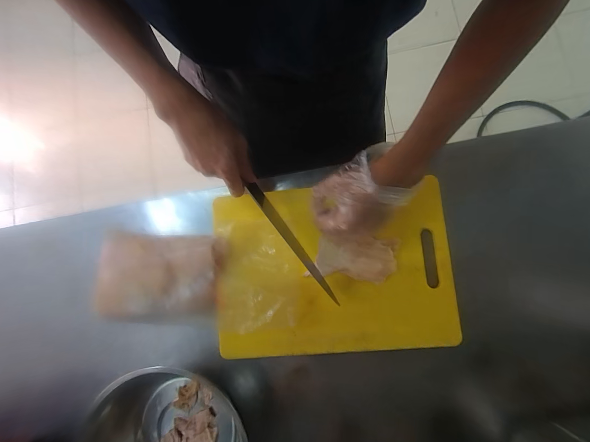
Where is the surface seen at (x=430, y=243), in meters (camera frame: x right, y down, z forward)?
(0.200, 0.033, 0.408)

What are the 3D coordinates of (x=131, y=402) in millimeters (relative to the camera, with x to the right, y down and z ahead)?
(-243, 270, 410)

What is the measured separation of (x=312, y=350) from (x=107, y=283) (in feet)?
1.03

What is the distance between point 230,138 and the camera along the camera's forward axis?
33.3 centimetres

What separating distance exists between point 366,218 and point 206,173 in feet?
0.67

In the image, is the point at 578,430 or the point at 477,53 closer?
the point at 477,53

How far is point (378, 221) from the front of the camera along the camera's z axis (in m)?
0.33

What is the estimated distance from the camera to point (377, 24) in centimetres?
32.7

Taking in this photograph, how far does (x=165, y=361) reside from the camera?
0.44 m

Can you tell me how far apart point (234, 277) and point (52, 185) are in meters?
1.39

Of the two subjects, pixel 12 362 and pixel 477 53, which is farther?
pixel 12 362

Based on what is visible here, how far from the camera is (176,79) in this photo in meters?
0.30

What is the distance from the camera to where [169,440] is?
1.372 ft

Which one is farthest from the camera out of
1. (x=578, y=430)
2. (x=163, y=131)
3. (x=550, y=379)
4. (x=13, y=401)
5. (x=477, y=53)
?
(x=163, y=131)

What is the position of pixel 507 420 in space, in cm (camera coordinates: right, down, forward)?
(29.5, 27.7, 38.4)

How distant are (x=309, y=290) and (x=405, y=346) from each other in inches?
6.18

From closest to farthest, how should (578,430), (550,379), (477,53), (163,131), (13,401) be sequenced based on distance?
(477,53) < (578,430) < (550,379) < (13,401) < (163,131)

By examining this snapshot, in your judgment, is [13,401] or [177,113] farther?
[13,401]

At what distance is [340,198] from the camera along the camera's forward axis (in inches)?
13.08

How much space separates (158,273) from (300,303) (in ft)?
0.70

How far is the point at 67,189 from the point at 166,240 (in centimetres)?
124.5

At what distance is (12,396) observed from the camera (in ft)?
1.88

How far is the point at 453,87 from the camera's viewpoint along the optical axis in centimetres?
29.6
